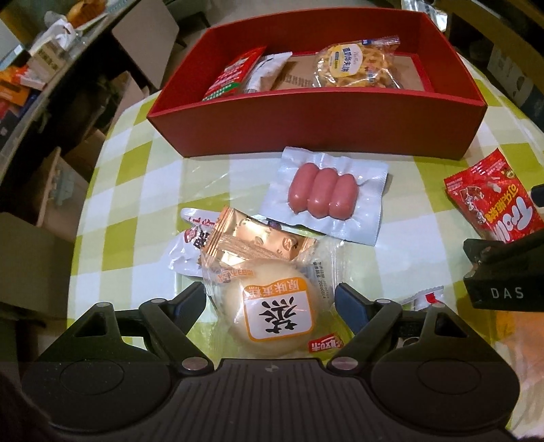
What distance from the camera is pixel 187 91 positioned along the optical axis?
0.771 feet

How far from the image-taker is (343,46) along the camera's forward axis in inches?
8.31

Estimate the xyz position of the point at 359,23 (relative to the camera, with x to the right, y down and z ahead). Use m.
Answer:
(0.105, -0.245, 0.214)

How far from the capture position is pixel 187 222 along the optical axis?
20.1 centimetres

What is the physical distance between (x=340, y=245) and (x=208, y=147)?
6.00 inches

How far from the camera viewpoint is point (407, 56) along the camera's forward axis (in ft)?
0.755

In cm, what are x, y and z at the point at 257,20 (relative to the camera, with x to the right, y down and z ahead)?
(-1.7, -25.9, 23.6)

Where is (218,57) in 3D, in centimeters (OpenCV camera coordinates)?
(-7.0, -22.7, 27.5)

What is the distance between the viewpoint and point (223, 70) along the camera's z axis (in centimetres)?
28.4

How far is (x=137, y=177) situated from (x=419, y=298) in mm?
303

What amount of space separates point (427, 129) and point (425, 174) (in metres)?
0.040

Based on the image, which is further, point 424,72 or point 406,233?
point 424,72

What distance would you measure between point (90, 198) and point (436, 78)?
0.451 m

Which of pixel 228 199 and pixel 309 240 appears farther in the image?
pixel 228 199

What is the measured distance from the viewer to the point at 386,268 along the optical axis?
164 mm

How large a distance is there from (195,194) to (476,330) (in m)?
0.263

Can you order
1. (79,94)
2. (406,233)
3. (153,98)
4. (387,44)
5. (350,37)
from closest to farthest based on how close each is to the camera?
(406,233), (387,44), (350,37), (153,98), (79,94)

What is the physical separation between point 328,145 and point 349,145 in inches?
0.68

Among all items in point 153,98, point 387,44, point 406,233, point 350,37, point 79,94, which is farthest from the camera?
point 79,94

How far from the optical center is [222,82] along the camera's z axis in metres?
0.245

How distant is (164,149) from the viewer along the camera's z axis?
0.887 feet

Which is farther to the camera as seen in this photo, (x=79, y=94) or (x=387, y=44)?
(x=79, y=94)

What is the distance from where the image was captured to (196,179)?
23.7cm
